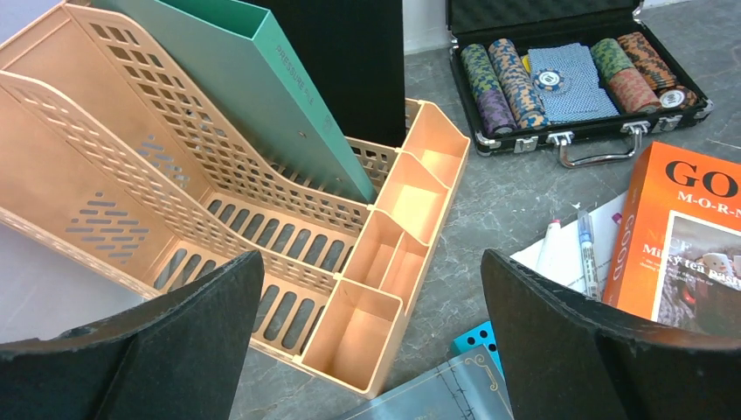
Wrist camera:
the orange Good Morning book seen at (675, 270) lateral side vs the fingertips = right
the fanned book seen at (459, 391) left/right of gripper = right
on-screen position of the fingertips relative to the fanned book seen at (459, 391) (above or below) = above
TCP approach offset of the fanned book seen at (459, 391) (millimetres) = 8
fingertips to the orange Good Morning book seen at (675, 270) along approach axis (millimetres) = 95
